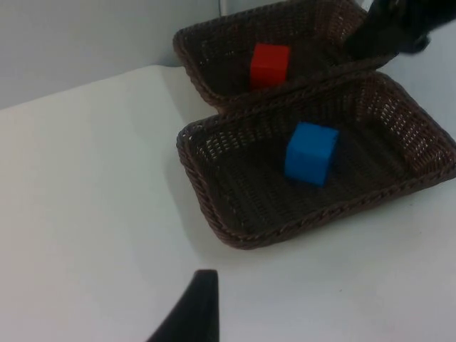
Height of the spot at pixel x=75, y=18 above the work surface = 4.3 inches
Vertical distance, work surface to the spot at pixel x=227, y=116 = 2.4 inches
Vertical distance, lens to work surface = 17.0 inches
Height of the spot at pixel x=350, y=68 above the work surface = 2.7 inches
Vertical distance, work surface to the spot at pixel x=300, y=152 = 2.5 inches
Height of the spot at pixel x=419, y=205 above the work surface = 0.0 inches
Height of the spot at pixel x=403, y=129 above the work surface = 1.5 inches
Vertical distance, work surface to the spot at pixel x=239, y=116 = 2.4 inches
